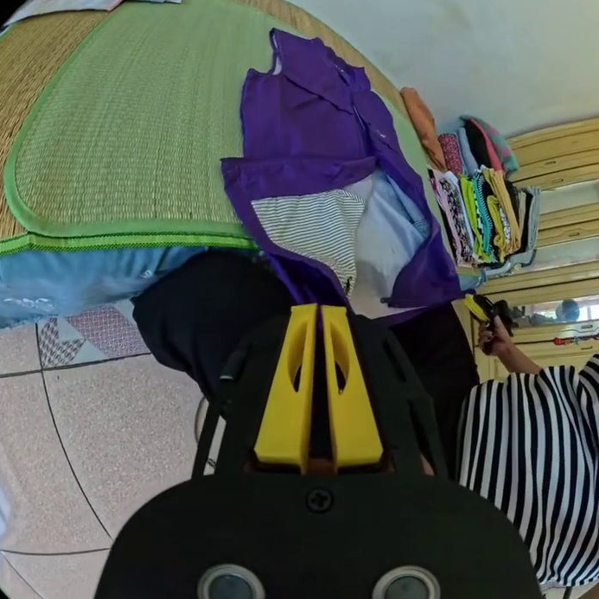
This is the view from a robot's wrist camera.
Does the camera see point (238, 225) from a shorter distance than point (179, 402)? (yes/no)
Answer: yes
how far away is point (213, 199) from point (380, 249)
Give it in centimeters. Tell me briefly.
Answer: A string stretched from point (380, 249) to point (213, 199) would measure 37.7 centimetres.
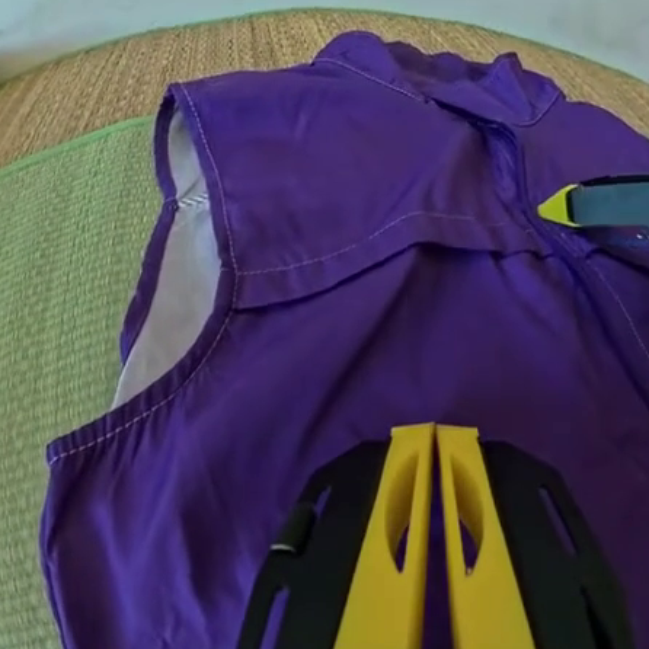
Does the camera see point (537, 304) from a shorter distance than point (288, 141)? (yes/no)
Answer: yes
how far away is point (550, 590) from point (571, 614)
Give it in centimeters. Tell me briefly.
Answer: A string stretched from point (571, 614) to point (550, 590) would measure 0.7 centimetres.
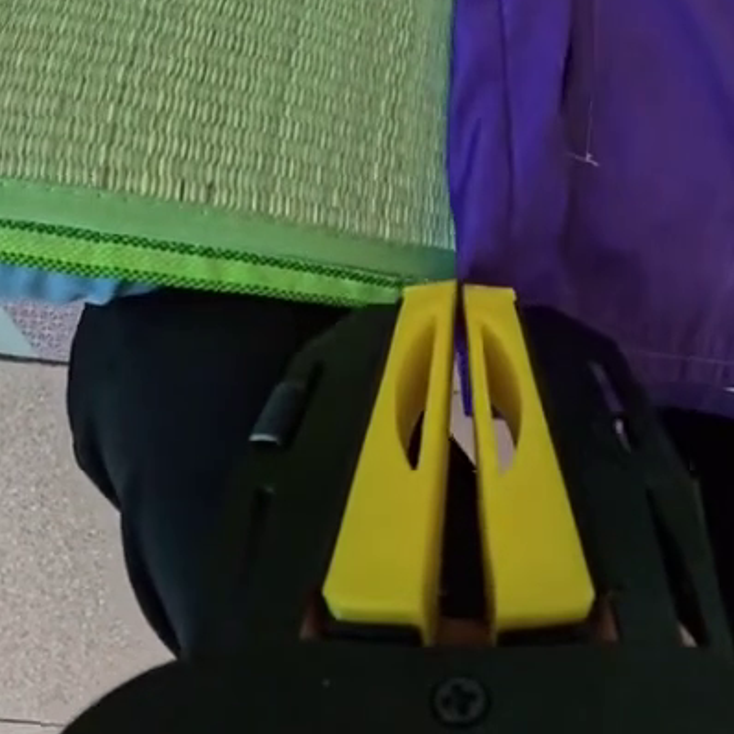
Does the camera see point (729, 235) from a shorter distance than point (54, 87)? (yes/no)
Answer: no
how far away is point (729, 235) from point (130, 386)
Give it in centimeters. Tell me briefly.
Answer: A string stretched from point (130, 386) to point (729, 235) would measure 46.3 centimetres.
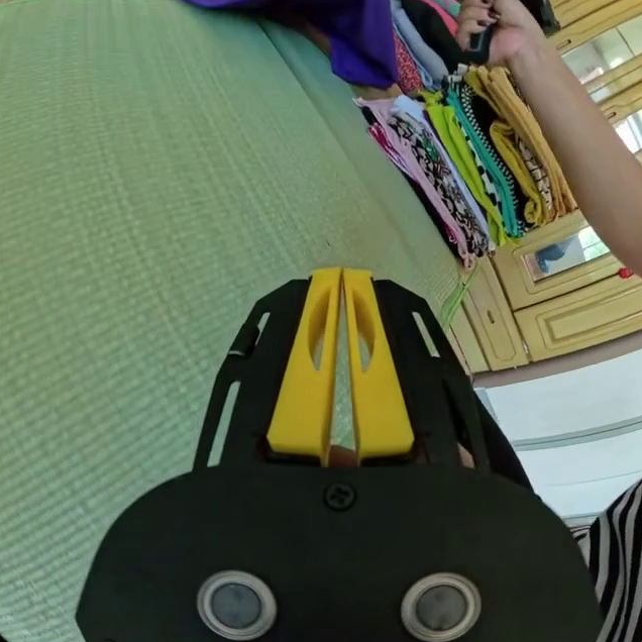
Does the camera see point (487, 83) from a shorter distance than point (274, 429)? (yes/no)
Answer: no
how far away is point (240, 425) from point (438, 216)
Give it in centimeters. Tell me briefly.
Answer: A string stretched from point (438, 216) to point (240, 425) would measure 65.9 centimetres.
